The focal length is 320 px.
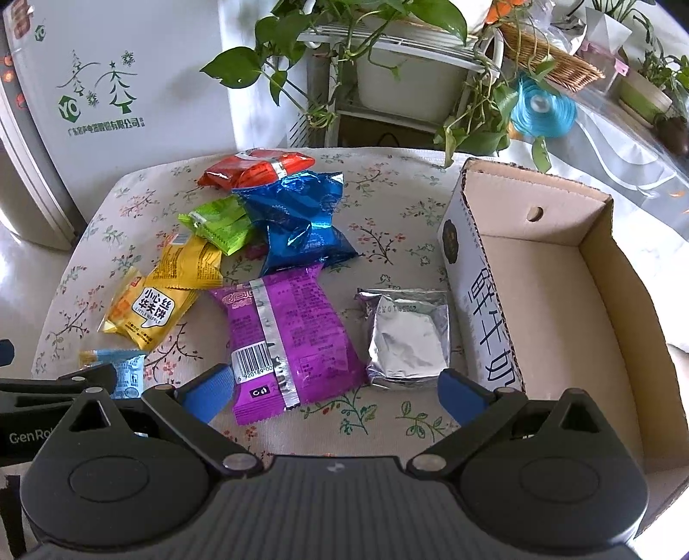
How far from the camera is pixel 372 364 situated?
199 mm

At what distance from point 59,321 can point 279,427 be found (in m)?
0.242

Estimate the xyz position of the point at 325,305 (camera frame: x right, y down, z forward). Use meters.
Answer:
(-0.006, 0.007, 0.214)

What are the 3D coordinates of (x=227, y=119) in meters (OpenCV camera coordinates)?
(-0.132, -0.215, 0.336)

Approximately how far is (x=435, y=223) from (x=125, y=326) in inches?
11.81

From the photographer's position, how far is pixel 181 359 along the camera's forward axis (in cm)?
21.7

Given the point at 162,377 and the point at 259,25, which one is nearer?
the point at 162,377

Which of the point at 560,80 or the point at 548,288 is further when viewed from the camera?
the point at 560,80

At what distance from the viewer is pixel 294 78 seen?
1.513ft

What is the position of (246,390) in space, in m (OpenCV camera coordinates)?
(-0.055, 0.060, 0.189)

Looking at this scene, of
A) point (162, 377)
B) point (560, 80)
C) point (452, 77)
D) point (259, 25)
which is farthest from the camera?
point (452, 77)

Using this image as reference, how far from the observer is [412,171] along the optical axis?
1.222 ft

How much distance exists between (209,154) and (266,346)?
318 millimetres

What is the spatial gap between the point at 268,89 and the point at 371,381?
0.415 meters

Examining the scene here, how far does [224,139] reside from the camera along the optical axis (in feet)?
1.189

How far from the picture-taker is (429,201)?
13.16 inches

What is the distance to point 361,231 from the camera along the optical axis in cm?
30.0

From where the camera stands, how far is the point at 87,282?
0.253 m

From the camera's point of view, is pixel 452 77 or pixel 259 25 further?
pixel 452 77

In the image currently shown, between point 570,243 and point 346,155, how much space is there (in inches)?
11.57

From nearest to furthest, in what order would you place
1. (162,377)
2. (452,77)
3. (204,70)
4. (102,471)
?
(102,471), (162,377), (204,70), (452,77)

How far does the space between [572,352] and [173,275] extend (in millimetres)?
347

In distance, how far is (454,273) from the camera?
24.7 centimetres
